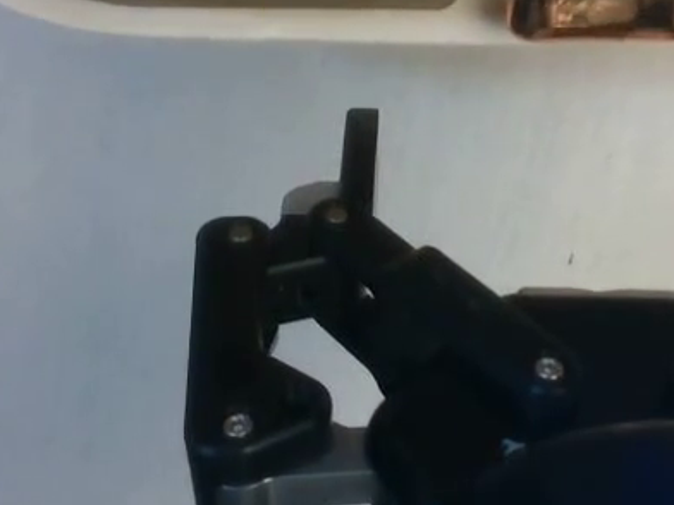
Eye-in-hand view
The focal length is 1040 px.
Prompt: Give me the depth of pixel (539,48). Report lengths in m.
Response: That's 0.39 m.

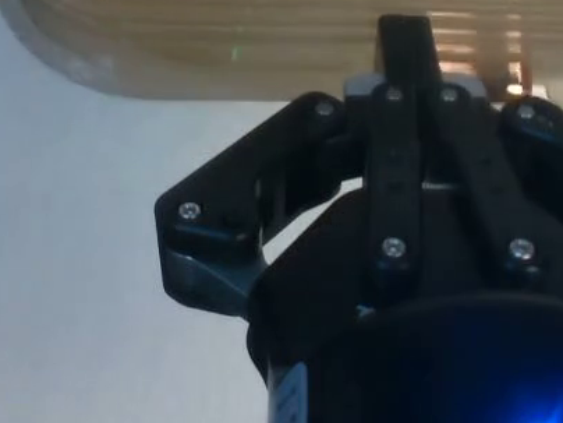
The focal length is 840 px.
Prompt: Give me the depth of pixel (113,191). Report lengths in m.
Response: That's 0.55 m.

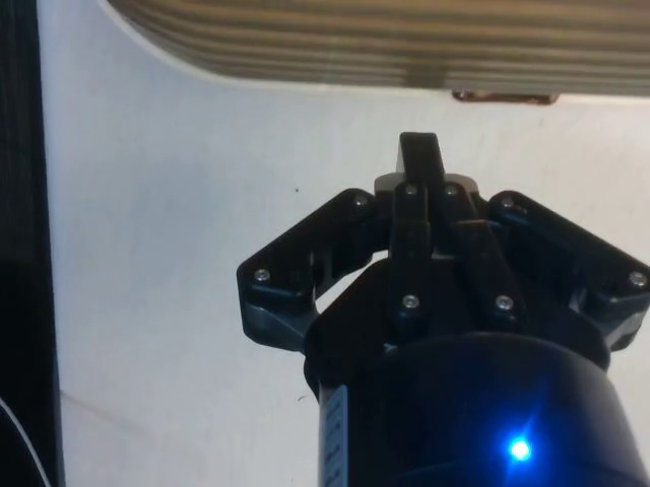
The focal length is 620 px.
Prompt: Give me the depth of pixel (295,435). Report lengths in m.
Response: That's 0.60 m.

